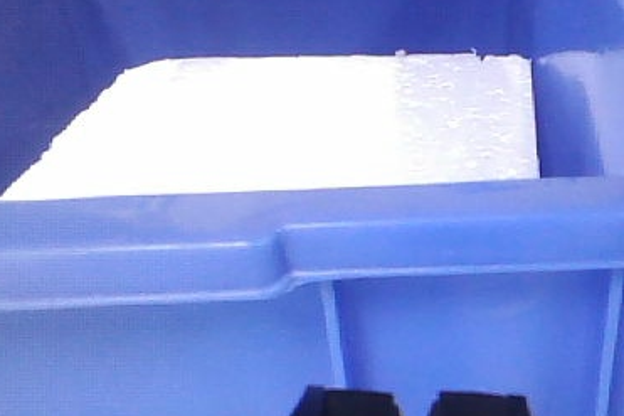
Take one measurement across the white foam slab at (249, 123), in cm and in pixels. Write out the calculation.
Physical size ≈ 25.4 cm
Edges: (62, 131), (534, 112)
Apparent size = sqrt((534 - 62)^2 + (131 - 112)^2) = 472 px
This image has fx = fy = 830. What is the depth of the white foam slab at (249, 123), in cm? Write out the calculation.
Distance = focal length * physical size / apparent size = 830 * 25.4 / 472 = 44.7 cm
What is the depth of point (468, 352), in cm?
21.3
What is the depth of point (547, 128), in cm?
43.1
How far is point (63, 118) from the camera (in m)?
0.534
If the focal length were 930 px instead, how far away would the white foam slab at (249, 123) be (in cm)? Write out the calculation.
Distance = focal length * physical size / apparent size = 930 * 25.4 / 472 = 50.0 cm
